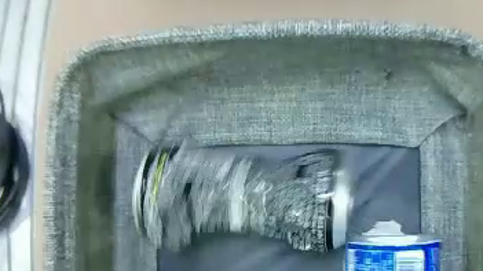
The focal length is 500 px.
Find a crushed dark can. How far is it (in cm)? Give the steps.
Location: (240, 200)
Opposite edges: (132, 195), (351, 197)
Size in the image = √((351 - 132)² + (197 - 195)²) = 219 px
Real size ≈ 13.1 cm
Depth = focal length × real size / size in the image = 500 × 13.1 / 219 = 29.9 cm
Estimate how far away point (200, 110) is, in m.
0.290
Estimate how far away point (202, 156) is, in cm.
29.2
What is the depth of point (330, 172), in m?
0.276
